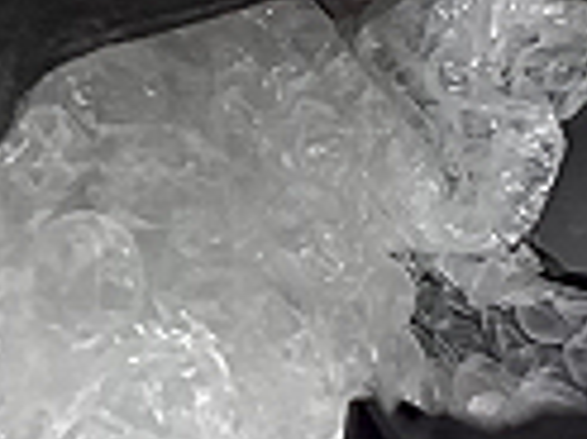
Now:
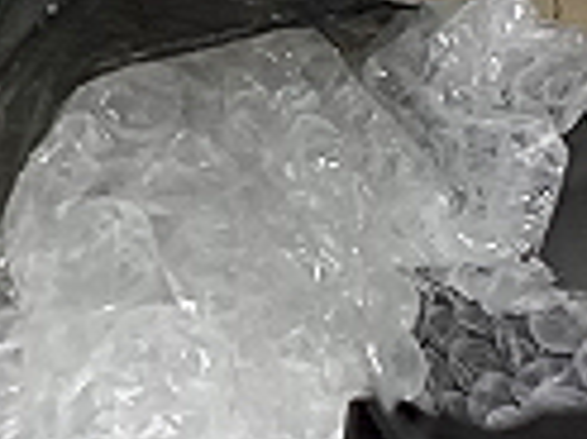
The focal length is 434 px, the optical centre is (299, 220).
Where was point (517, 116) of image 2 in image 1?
[516, 102]
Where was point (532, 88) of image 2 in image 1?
[533, 69]
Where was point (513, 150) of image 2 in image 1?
[508, 136]
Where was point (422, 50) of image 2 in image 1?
[420, 22]
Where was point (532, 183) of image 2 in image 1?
[525, 174]
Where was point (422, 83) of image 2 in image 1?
[418, 59]
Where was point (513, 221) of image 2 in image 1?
[503, 212]
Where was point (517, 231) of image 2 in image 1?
[507, 223]
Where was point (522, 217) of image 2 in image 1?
[513, 208]
